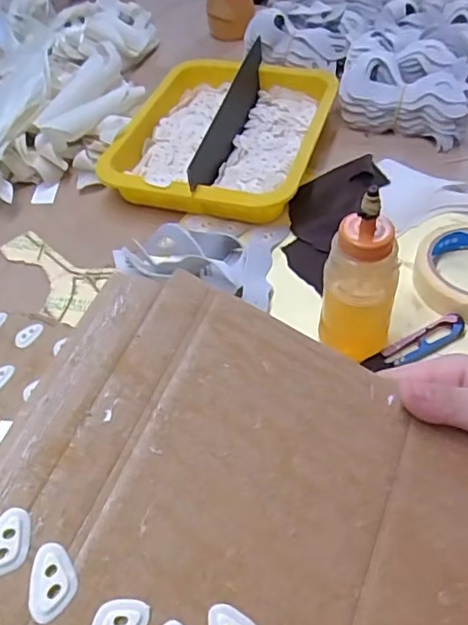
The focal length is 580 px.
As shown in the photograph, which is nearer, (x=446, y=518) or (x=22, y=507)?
(x=22, y=507)

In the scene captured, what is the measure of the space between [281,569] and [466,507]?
9.8cm

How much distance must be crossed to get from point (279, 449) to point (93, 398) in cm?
8.6

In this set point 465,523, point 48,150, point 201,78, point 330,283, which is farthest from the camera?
point 201,78

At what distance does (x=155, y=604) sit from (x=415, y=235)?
1.346 ft

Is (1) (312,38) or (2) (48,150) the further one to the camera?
(1) (312,38)

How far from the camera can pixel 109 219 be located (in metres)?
0.565

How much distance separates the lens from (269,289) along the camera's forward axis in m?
0.488

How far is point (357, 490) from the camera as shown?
267 millimetres

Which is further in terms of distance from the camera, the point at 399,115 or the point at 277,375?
the point at 399,115

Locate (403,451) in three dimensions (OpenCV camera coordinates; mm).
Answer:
(81, 66, 282)

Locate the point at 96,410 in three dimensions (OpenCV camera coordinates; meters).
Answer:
(-0.059, 0.042, 0.247)

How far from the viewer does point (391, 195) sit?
21.36 inches

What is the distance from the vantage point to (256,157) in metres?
0.586

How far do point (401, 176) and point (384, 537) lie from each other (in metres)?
0.387

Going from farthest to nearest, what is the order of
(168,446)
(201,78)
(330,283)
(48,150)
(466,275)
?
(201,78) > (48,150) > (466,275) > (330,283) > (168,446)

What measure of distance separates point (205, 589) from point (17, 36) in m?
0.838

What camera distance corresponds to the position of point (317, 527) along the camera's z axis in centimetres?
25.4

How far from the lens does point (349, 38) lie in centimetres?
70.1

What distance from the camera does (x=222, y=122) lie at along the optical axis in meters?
0.636

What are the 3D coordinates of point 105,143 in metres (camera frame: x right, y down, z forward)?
(-0.133, -0.175, 0.598)

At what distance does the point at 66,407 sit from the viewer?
0.799 feet
